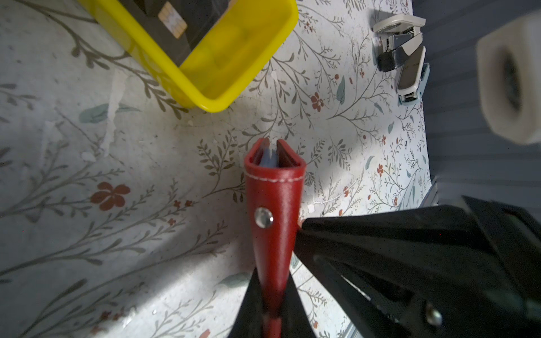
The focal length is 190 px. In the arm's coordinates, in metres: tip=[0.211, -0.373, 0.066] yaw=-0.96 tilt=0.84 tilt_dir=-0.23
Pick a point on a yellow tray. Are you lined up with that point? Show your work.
Yellow tray: pixel (243, 40)
Going straight down, the gripper lands at: (226, 249)
Gap right in the image ≈ 0.006 m
Gap up in the image ≈ 0.137 m
Image right, in the arm's axes = (cos(yaw), sin(yaw)) = (cos(-0.96), sin(-0.96)) = (0.574, -0.819)
Image up, in the arm's axes = (-sin(yaw), cos(yaw)) = (0.819, 0.574)
Move = gap right * image right + gap up * image up = 0.006 * (0.574, -0.819) + 0.137 * (0.819, 0.574) = (0.116, 0.074) m
Goal = tip + move = (0.211, -0.373) + (0.116, 0.074) = (0.327, -0.299) m
Distance to move = sqrt(0.116^2 + 0.074^2) = 0.138 m
Lined up (within 0.02 m)? 0.138 >= 0.02, so no
